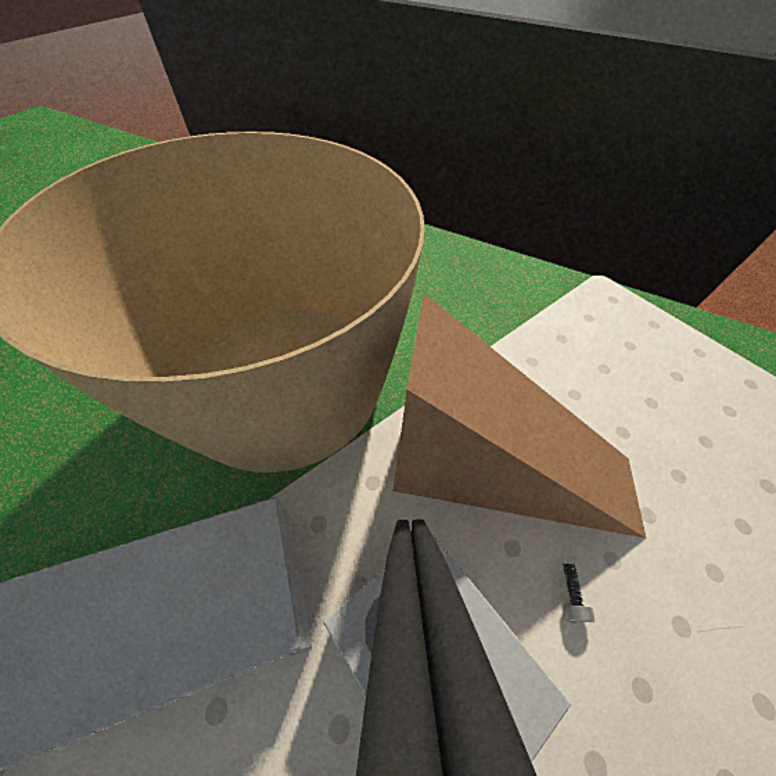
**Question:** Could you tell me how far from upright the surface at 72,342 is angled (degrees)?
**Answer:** 8°

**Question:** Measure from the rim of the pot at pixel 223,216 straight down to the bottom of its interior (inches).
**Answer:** 4.2 inches

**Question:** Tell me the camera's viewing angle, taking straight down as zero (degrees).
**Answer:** 34°

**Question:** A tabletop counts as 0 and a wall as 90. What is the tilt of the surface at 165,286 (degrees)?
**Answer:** 81°

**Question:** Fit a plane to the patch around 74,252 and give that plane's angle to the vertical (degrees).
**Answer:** 6°

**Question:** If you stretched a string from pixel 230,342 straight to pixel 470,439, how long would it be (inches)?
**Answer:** 7.2 inches

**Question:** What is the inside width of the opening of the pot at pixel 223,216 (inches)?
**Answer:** 6.0 inches

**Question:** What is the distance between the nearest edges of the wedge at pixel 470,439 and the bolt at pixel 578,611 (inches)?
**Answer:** 0.8 inches

